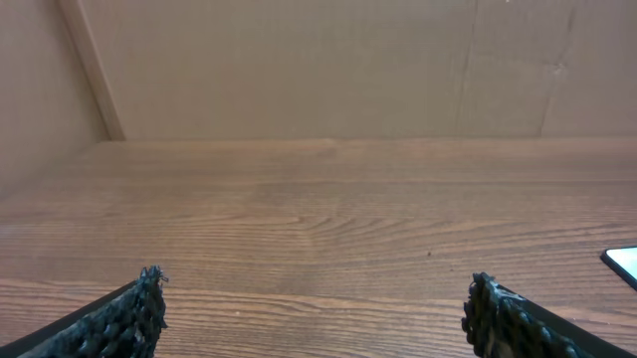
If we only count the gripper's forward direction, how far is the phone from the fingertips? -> Around 175 millimetres.
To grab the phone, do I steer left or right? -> Right.
